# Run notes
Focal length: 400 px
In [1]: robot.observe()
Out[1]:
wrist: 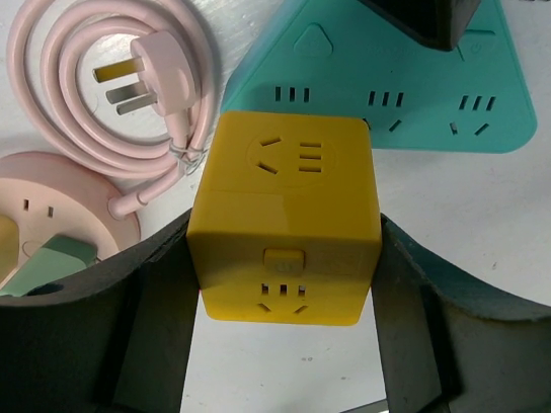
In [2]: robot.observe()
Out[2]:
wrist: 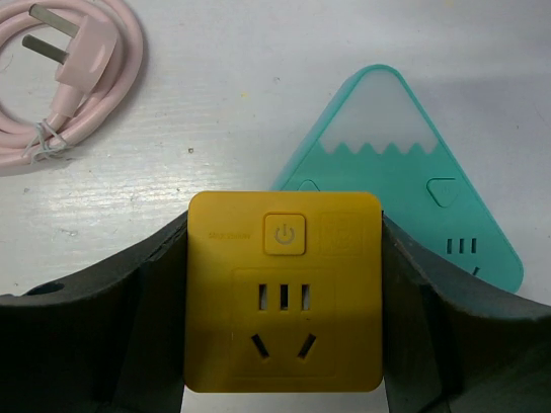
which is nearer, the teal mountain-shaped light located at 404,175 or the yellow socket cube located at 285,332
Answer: yellow socket cube
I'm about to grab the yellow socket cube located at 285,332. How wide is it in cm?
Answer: 5.7
